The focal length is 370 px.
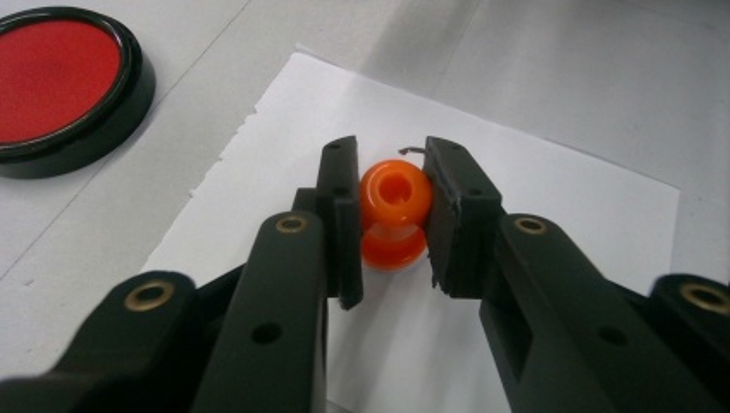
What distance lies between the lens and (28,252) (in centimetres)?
11.3

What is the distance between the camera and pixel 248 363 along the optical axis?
0.046 meters

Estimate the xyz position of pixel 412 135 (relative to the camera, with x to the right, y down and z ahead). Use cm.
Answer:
(1.7, -2.5, 13.2)

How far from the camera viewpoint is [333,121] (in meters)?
0.135

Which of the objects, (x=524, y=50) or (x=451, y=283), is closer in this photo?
(x=451, y=283)

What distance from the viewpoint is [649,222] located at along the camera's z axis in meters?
0.119

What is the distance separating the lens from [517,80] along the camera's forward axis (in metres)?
0.144

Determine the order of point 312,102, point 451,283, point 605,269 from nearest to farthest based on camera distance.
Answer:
point 451,283, point 605,269, point 312,102

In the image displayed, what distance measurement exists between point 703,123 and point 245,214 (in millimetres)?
168

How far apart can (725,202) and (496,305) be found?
105mm

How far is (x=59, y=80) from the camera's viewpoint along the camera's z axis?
4.98 inches

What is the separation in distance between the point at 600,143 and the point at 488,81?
0.151 ft

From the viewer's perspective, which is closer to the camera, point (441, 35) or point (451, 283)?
point (451, 283)

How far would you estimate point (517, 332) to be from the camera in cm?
7.2

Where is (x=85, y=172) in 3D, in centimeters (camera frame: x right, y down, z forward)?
(-9.4, -1.1, 12.5)

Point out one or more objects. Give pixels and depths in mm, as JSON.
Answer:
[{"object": "red disc", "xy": [61, 81], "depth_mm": 126}]

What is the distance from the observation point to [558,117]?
0.137 meters
